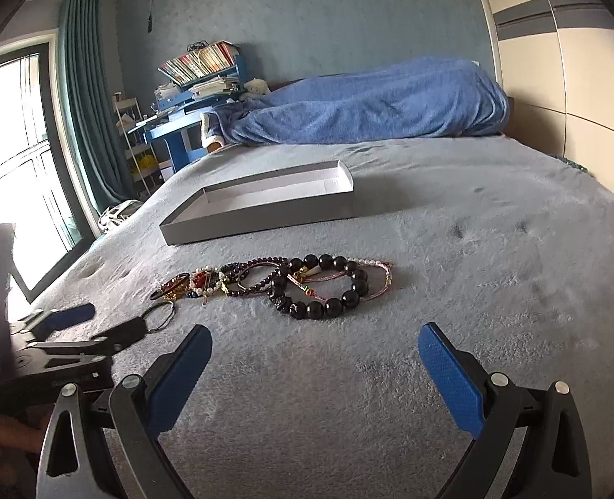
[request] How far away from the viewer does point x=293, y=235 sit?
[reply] 32.3cm
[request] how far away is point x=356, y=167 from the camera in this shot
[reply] 55.5cm
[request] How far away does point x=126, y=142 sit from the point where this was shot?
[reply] 170.5cm
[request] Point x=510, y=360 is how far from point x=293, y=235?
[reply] 27.1cm
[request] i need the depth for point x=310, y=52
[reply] 144.1cm
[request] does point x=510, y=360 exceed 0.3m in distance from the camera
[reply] no
